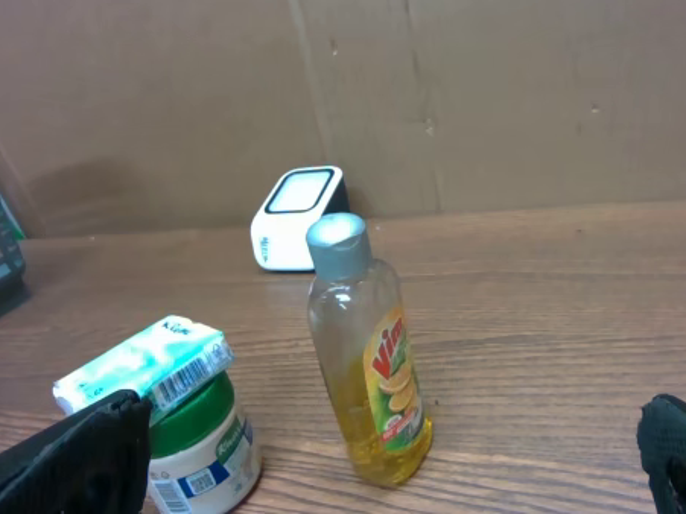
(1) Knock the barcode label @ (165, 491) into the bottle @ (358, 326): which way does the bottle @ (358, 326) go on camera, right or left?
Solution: right
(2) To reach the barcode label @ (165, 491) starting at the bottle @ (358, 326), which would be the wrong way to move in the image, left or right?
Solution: right
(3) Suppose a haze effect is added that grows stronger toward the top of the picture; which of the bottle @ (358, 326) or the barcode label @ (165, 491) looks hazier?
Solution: the bottle
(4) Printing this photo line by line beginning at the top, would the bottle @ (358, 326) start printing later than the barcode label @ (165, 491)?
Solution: no
